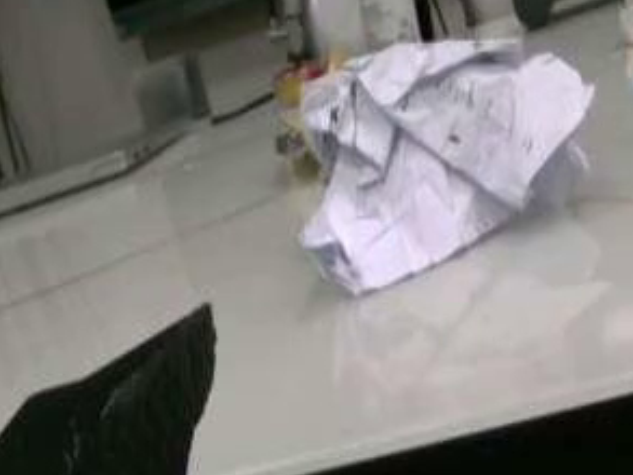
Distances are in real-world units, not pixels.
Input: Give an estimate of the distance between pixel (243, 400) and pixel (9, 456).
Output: The direct distance between pixel (243, 400) and pixel (9, 456) works out to 14.9 centimeters.
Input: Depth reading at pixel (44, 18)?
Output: The range from the camera to pixel (44, 18) is 270.6 centimeters.
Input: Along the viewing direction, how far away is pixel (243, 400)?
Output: The depth at pixel (243, 400) is 23.6 centimeters.
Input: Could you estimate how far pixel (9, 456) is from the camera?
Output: The range from the camera to pixel (9, 456) is 9.0 centimeters.
